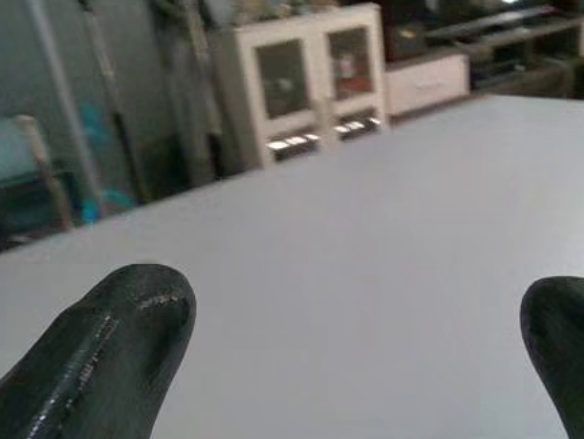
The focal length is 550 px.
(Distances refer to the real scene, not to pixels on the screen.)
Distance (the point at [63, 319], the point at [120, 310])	0.7 cm
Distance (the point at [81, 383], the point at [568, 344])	7.4 cm
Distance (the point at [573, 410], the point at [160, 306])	6.9 cm
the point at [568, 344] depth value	8.8 cm
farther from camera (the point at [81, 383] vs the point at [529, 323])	the point at [529, 323]
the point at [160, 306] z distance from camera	8.9 cm
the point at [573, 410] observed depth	8.5 cm
